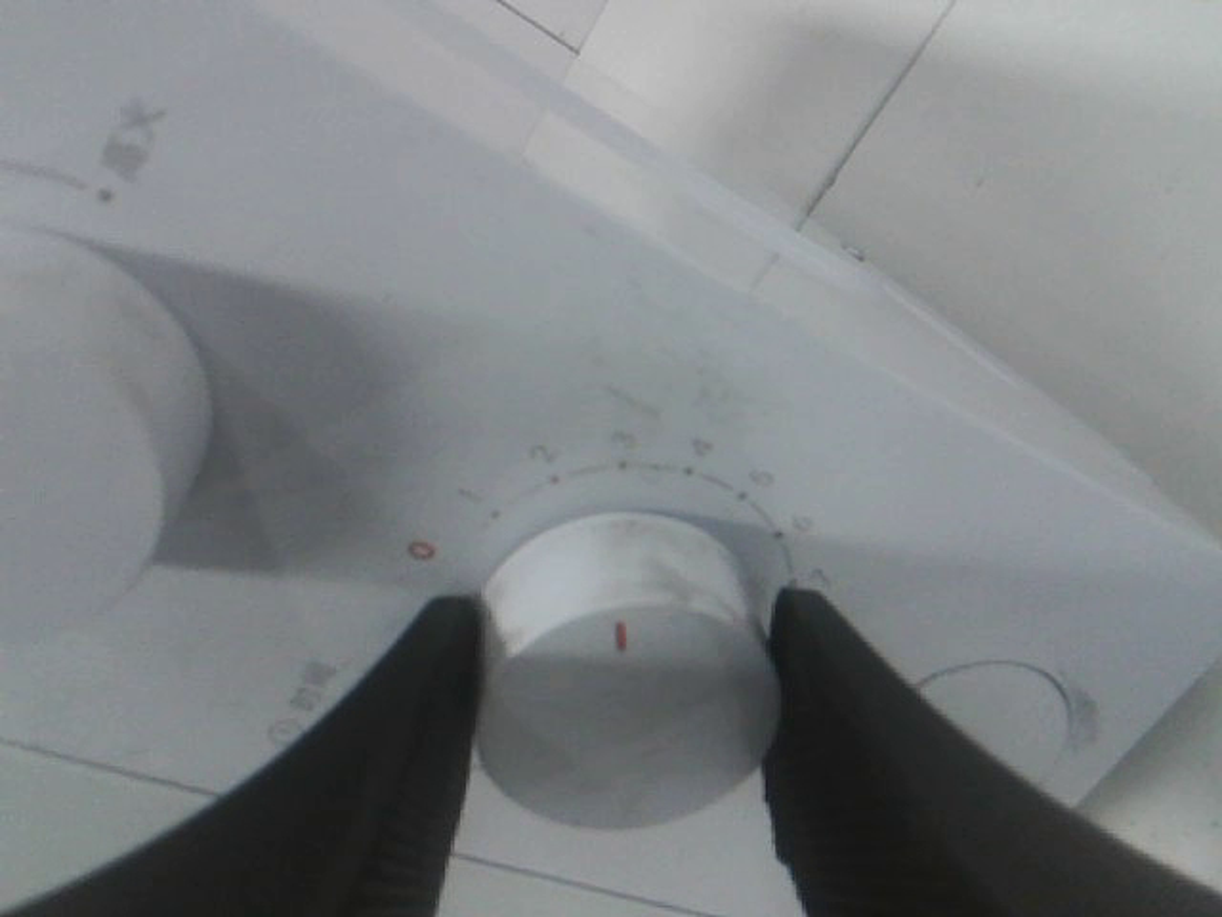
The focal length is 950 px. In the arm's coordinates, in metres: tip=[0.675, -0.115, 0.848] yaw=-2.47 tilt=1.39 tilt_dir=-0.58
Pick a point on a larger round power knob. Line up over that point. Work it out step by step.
Larger round power knob: at (104, 392)
Going straight down, the gripper lands at: (612, 670)
Offset right in the image ≈ 0.018 m (as if seen from straight overhead; perspective puts the point's pixel left of the landing spot)
Offset up in the image ≈ -0.003 m
Image right, in the arm's axes = (cos(yaw), sin(yaw)) = (cos(-2.47), sin(-2.47)) = (-0.783, -0.622)
Image up, in the arm's axes = (-sin(yaw), cos(yaw)) = (0.622, -0.783)
Move = offset right × image right + offset up × image up = 0.018 × (-0.783, -0.622) + (-0.003) × (0.622, -0.783) = (-0.016, -0.009) m
New position = tip + move = (0.675, -0.115) + (-0.016, -0.009) = (0.659, -0.124) m
Length of the move = √((-0.016)² + (-0.009)²) = 0.018 m
Lined up before the move (within 0.02 m)? 0.018 < 0.02, so yes
